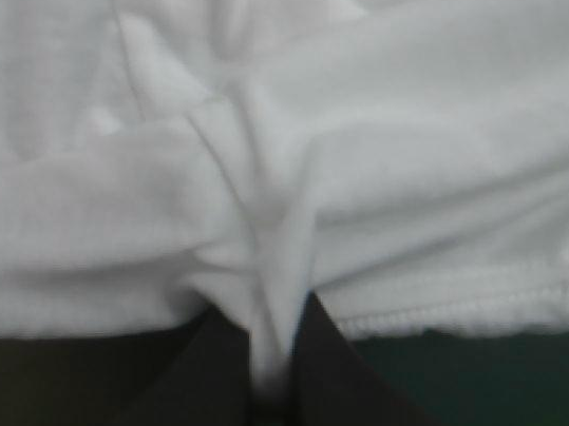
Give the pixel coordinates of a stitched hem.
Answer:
[461, 304]

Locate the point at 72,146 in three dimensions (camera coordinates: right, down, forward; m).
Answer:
(-0.051, -0.016, 0.124)

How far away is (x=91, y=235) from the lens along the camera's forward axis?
0.121m

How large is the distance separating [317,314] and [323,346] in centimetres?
1.1

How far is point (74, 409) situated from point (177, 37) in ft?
0.305

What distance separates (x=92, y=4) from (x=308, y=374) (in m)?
0.099

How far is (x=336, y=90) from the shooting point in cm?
12.4

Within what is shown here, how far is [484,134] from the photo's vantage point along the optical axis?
0.413 ft

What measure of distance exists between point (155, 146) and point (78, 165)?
0.75 inches

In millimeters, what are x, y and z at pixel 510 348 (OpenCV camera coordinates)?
(58, 34, 139)

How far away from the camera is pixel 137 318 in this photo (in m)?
0.124

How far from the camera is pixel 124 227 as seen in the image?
0.121m

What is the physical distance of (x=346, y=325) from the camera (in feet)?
0.407

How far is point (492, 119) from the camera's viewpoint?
12.8cm

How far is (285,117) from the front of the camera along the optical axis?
121 mm
